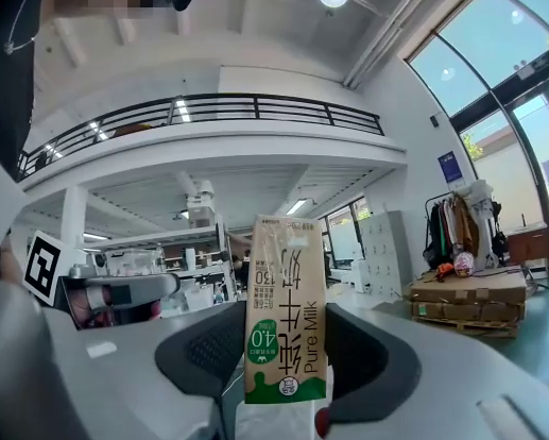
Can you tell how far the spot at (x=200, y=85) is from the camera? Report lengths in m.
2.57
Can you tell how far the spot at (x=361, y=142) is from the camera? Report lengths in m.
2.13
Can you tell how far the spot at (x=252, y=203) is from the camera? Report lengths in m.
4.04
